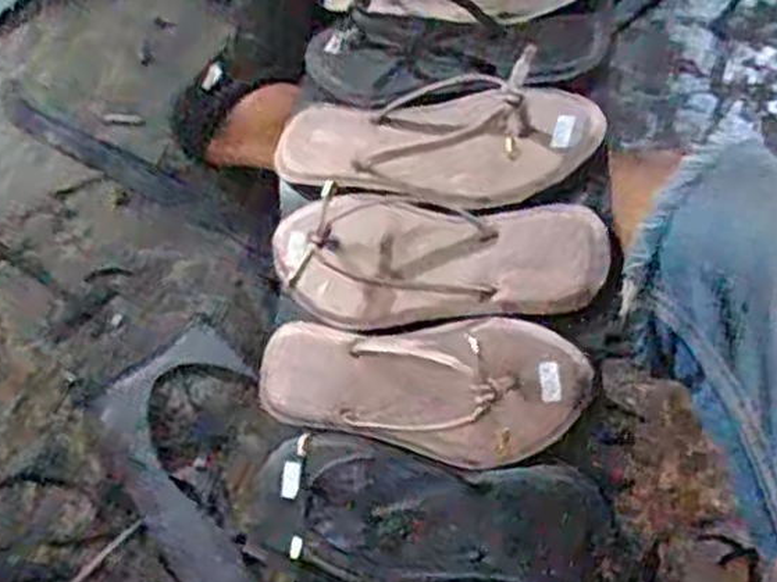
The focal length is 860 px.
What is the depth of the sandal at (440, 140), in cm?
58.2
